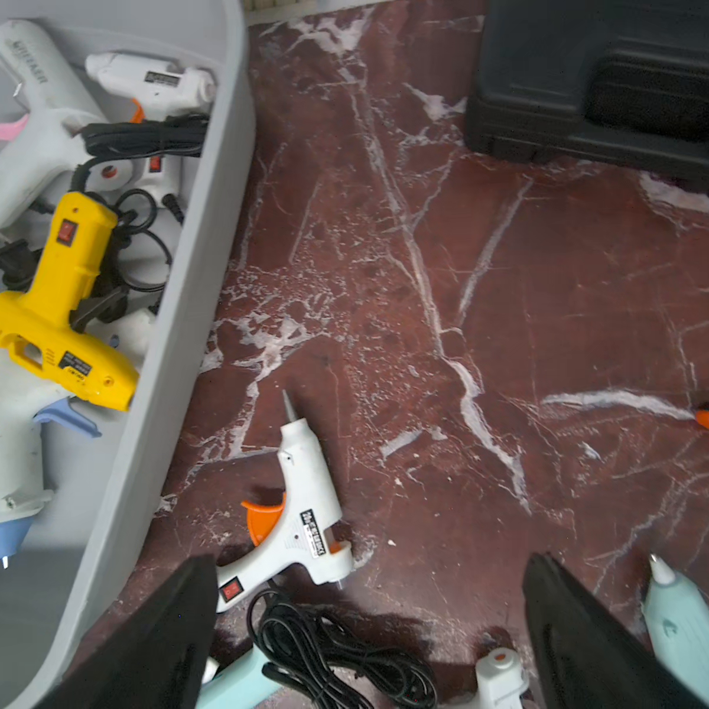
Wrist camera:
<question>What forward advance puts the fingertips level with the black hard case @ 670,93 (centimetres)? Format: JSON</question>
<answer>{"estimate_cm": 23.4}</answer>
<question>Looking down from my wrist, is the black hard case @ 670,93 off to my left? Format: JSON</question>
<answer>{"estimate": false}</answer>
